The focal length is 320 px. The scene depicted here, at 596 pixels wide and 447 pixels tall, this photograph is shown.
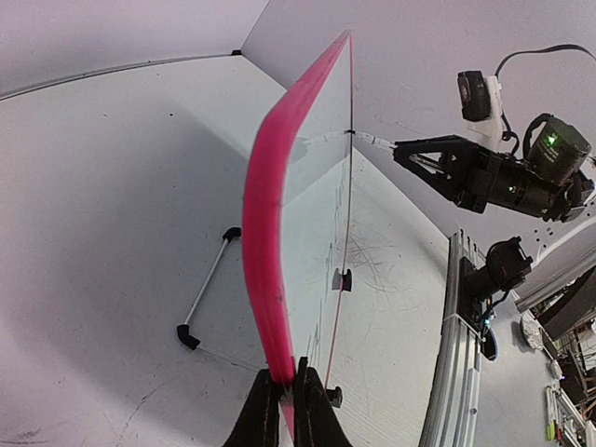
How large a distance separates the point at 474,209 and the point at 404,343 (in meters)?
0.229

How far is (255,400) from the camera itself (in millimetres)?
71

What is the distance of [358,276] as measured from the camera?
1.479 ft

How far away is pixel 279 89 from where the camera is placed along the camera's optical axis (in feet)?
2.348

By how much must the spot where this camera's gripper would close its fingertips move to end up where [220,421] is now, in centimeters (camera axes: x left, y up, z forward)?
(6.1, -12.6, 13.9)

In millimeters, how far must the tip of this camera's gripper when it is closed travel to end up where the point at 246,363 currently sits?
211

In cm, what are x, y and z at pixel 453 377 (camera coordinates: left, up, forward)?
(-25.2, -24.7, 40.4)

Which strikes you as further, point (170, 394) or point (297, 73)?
point (297, 73)

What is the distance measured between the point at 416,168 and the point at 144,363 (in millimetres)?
329

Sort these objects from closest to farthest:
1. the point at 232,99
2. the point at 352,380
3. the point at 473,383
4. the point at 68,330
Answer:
1. the point at 68,330
2. the point at 352,380
3. the point at 473,383
4. the point at 232,99

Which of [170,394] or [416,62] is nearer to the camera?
[170,394]

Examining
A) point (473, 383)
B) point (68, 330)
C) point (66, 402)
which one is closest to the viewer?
point (66, 402)

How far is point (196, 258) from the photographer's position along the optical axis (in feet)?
1.068

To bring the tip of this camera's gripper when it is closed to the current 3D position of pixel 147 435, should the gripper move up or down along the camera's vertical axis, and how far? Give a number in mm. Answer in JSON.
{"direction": "down", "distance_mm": 122}

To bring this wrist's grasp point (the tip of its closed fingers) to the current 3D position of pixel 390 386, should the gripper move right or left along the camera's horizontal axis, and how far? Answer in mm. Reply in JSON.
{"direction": "right", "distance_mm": 128}

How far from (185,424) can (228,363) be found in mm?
73

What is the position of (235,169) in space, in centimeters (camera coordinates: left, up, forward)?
(7.9, 6.9, 44.9)

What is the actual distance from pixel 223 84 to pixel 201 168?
10.50 inches

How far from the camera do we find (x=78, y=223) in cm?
27.0

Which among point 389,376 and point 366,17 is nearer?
point 389,376

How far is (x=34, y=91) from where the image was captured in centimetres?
32.4

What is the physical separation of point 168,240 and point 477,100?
0.357m

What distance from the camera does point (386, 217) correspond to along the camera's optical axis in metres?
0.605

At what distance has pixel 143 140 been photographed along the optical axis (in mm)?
386

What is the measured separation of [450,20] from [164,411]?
2.636 feet

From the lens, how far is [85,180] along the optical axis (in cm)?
30.2

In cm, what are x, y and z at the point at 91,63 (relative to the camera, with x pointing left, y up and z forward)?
(33.4, 26.0, 41.9)
